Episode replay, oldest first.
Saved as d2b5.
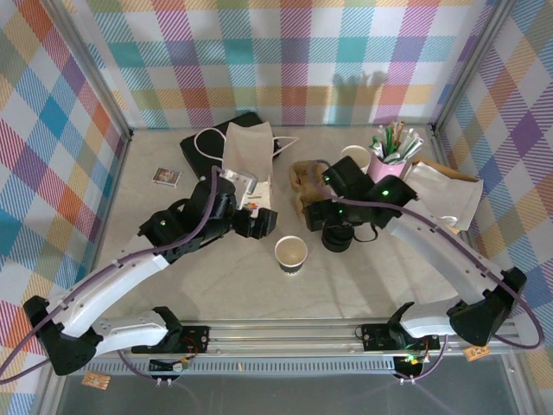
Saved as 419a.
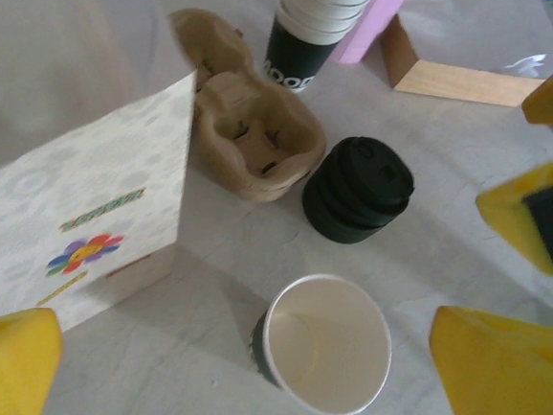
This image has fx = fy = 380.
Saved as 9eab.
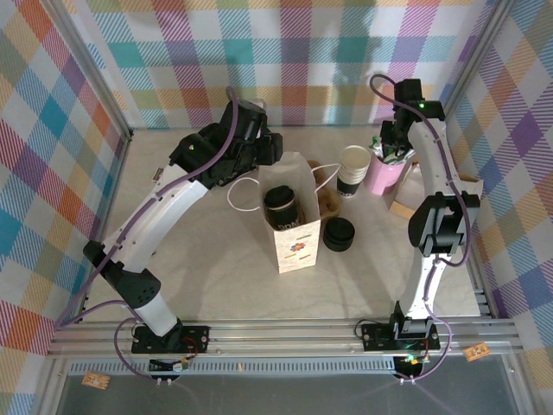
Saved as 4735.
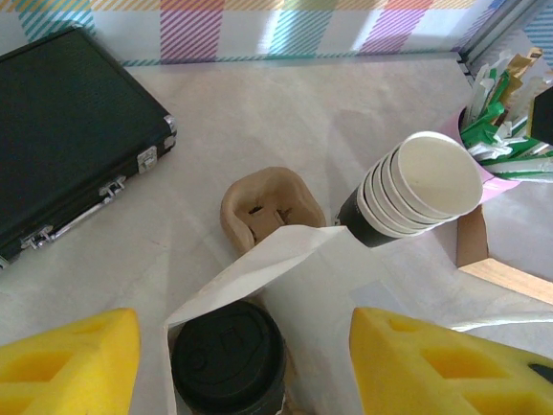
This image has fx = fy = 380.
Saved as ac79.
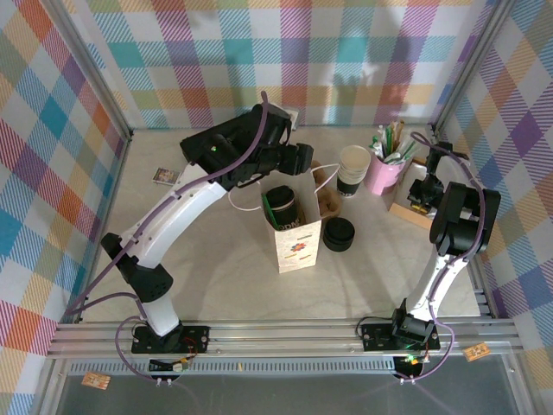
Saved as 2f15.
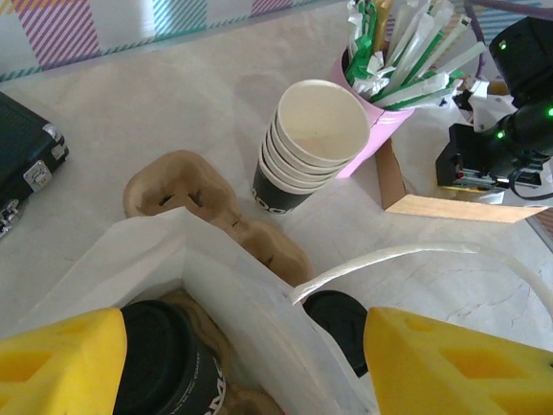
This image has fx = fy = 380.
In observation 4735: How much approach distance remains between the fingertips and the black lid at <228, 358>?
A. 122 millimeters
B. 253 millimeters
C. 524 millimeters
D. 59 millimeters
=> A
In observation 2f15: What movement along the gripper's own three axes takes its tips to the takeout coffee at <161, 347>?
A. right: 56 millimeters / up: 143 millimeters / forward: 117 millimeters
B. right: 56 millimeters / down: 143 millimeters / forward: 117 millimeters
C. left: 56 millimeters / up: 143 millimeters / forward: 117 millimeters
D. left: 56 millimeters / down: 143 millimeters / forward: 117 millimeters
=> D
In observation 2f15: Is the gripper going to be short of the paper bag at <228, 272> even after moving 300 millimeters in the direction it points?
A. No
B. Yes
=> A
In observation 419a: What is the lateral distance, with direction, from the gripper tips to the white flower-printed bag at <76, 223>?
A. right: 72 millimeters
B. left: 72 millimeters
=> B
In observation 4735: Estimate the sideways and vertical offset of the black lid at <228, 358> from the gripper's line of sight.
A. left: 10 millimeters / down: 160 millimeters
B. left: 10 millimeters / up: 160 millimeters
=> A
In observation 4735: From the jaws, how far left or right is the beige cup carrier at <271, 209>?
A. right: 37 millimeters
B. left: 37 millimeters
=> A
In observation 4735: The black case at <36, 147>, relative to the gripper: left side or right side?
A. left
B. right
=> A
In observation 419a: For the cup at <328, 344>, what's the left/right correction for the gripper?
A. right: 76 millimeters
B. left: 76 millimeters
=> A
